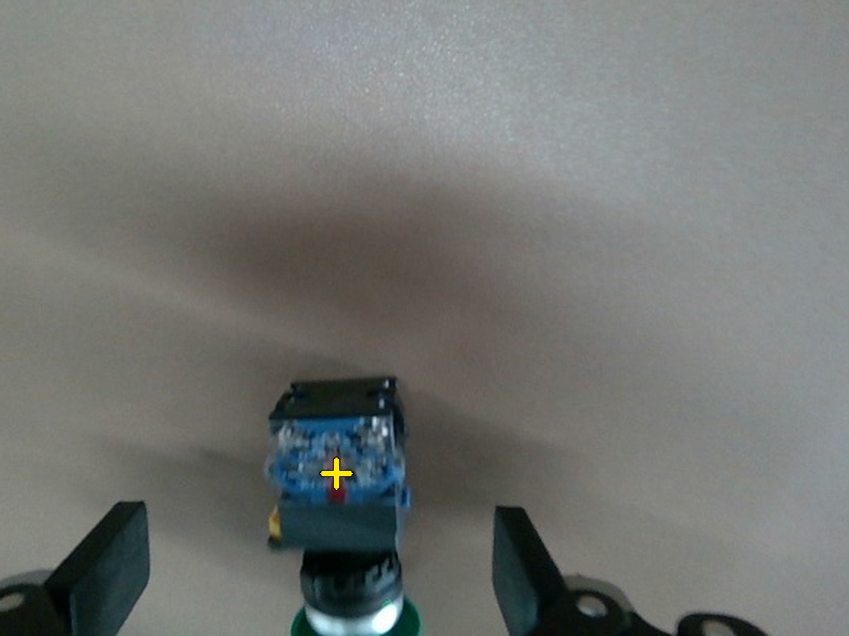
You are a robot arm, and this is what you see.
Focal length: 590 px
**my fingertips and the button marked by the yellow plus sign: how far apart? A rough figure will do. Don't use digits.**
two centimetres

